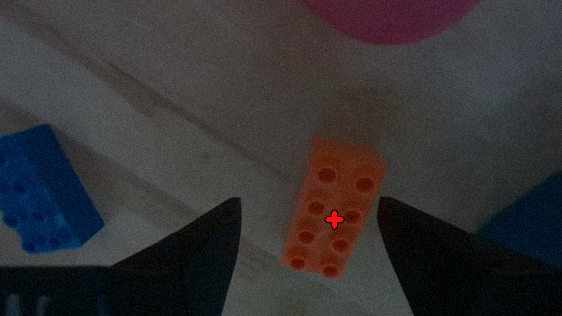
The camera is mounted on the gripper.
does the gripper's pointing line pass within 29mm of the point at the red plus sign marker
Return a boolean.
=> true
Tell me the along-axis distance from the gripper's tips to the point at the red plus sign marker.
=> approx. 13mm
